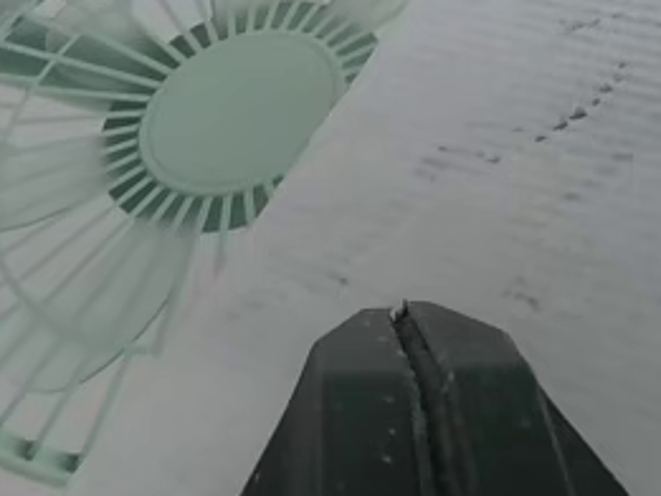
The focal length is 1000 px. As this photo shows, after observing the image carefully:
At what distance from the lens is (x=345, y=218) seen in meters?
0.116

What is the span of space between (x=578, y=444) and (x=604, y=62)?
5.7 cm

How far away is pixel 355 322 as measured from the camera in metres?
0.103

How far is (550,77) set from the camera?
12.0 cm

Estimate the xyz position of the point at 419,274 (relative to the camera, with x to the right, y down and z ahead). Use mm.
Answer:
(10, 3, 109)

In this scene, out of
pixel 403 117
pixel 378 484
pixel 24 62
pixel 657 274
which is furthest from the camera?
pixel 24 62

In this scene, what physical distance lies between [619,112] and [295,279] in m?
0.041

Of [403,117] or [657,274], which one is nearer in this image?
[657,274]

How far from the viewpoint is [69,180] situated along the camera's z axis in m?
0.136

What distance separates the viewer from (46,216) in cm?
13.3

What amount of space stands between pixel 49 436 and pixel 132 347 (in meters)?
0.013

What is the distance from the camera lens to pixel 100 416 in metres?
0.111

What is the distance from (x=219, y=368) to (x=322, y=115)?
0.122 ft

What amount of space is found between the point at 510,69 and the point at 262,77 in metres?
0.034

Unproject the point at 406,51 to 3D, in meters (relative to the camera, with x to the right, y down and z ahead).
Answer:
(0.010, -0.025, 0.129)

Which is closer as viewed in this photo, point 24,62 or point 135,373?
point 135,373

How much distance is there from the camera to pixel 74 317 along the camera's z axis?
12.1 centimetres

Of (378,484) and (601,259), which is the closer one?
(378,484)

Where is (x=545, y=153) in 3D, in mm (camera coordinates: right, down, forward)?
(25, -11, 113)

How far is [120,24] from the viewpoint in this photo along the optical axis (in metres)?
0.153

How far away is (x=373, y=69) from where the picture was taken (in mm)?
129

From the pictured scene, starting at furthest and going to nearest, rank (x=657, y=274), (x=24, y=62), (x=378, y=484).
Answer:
(x=24, y=62) → (x=657, y=274) → (x=378, y=484)

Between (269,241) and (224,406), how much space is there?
21mm
